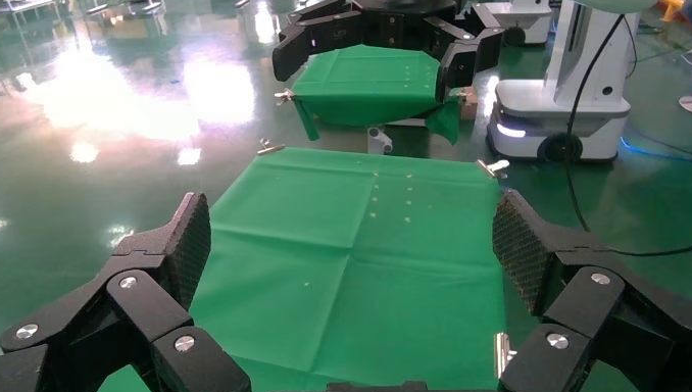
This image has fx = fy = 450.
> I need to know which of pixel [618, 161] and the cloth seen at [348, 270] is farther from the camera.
Pixel [618, 161] is the farther one.
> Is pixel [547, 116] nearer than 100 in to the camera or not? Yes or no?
Yes
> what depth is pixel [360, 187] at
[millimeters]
Somewhere near 866 mm.
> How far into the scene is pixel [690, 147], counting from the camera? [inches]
Depth: 77.0 in.
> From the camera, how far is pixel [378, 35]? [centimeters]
Roughly 33.8 cm.
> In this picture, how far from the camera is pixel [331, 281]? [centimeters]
Estimated at 66.4 cm.
